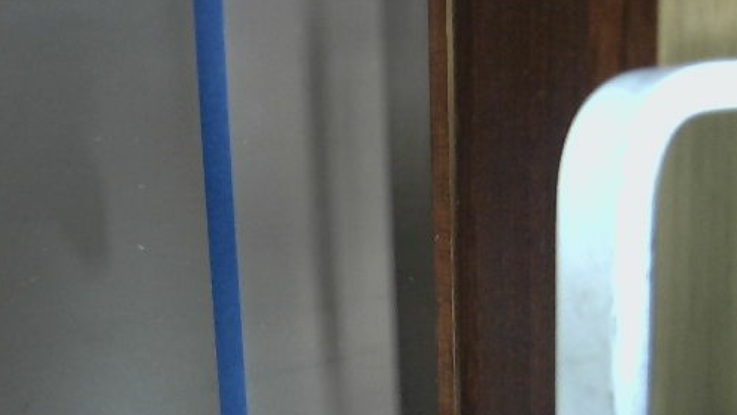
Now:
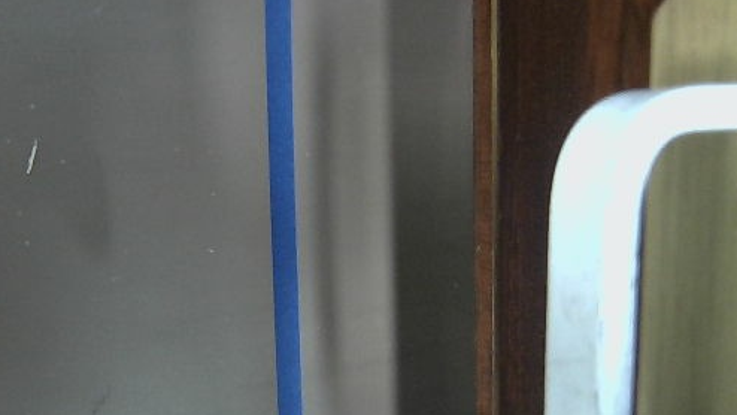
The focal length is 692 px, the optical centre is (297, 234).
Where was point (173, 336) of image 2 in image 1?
[102, 340]
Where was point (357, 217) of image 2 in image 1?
[302, 208]
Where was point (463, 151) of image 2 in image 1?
[417, 136]
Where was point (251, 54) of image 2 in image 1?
[179, 35]
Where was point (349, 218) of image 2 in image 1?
[294, 210]
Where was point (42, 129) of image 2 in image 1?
out of view
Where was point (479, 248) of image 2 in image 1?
[436, 239]
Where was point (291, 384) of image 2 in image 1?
[234, 387]
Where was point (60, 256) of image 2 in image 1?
out of view
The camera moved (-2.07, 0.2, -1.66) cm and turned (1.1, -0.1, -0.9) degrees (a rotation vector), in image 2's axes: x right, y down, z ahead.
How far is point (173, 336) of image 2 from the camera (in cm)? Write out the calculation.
Same point in image 1: (102, 340)
Lens distortion: small
Without the rotation = (102, 340) rotated by (-1.1, 0.1, 0.9) degrees = (101, 351)
Parallax in x = 101 - 173 = -72 px
Pixels from centre = 101 - 297 = -196 px
Depth = (focal length * move right - pixels from centre * move ahead) / parallax = (692 * (-2.07) - (-196) * (-1.66)) / (-72) = (-1432.44 - 325.36) / (-72) = -1757.8 / (-72) = 24.4 cm
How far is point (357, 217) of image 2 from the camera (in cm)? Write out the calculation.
Same point in image 1: (302, 208)
Lens distortion: small
Without the rotation = (302, 208) rotated by (-1.1, 0.1, 0.9) degrees = (304, 221)
Parallax in x = 304 - 357 = -53 px
Pixels from centre = 304 - 297 = 7 px
Depth = (focal length * move right - pixels from centre * move ahead) / parallax = (692 * (-2.07) - 7 * (-1.66)) / (-53) = (-1432.44 - (-11.62)) / (-53) = -1420.82 / (-53) = 26.8 cm
